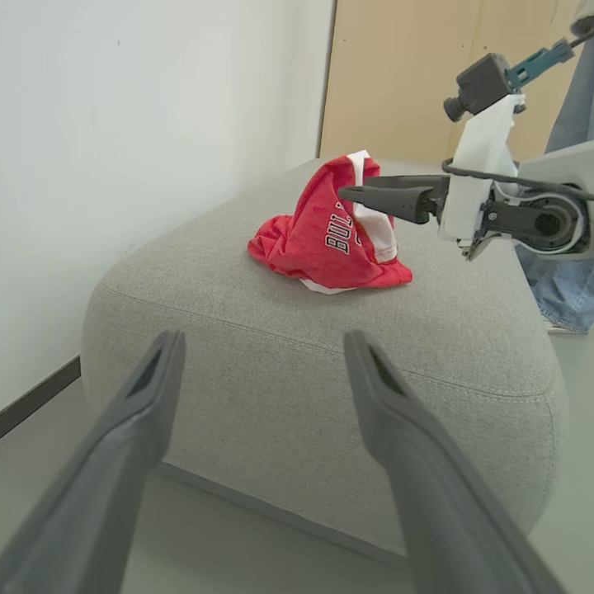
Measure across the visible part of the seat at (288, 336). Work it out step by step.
Real size ≈ 51.5 cm
Edge pixels: (119, 262), (560, 455)
Size in the image = √((560 - 119)² + (455 - 262)²) = 481 px
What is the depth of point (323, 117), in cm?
188.8
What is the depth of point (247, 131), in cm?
126.0
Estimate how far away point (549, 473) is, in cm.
36.2
